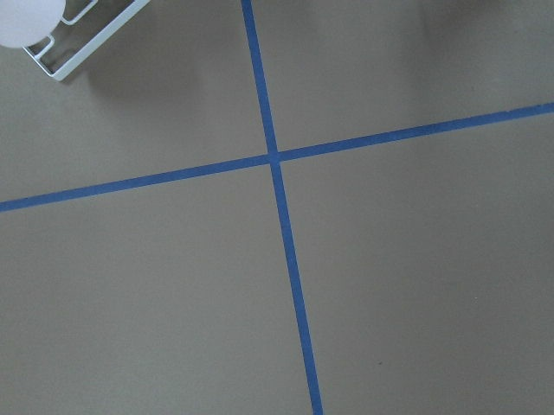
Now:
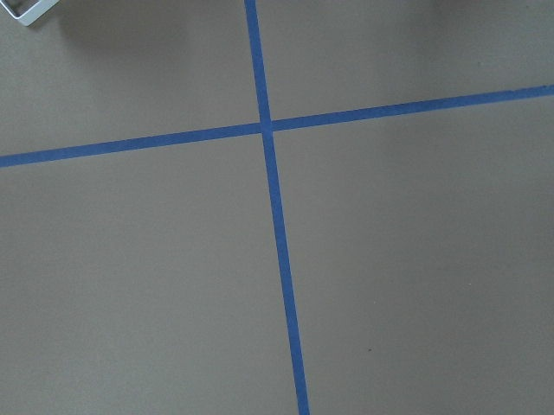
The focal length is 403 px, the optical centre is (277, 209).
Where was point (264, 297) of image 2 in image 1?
[278, 316]
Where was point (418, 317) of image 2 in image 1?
[427, 332]
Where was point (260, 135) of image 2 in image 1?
[268, 165]
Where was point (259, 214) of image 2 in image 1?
[270, 239]
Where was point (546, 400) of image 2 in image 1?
out of view
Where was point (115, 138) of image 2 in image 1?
[139, 175]
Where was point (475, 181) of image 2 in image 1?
[475, 199]
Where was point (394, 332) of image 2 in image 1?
[404, 347]
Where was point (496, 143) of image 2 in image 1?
[494, 161]
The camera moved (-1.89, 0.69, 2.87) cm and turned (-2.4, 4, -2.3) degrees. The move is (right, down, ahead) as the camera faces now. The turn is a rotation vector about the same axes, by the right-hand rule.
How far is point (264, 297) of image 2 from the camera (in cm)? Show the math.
Match in image 1: (278, 316)
Lens distortion: small
With the camera's turn undone = (278, 316) rotated by (2.4, -4, 2.3) degrees = (246, 298)
Shift in x = 246 - 264 = -18 px
Pixels from centre = 246 - 277 = -31 px
Depth = (focal length * move right - pixels from centre * move ahead) / shift = (403 * (-1.89) - (-31) * 2.87) / (-18) = (-761.67 - (-88.97)) / (-18) = -672.7 / (-18) = 37.4 cm
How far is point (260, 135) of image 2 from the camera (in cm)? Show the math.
Match in image 1: (268, 165)
Lens distortion: small
With the camera's turn undone = (268, 165) rotated by (2.4, -4, 2.3) degrees = (242, 147)
Shift in x = 242 - 260 = -18 px
Pixels from centre = 242 - 277 = -35 px
Depth = (focal length * move right - pixels from centre * move ahead) / shift = (403 * (-1.89) - (-35) * 2.87) / (-18) = (-761.67 - (-100.45)) / (-18) = -661.22 / (-18) = 36.7 cm
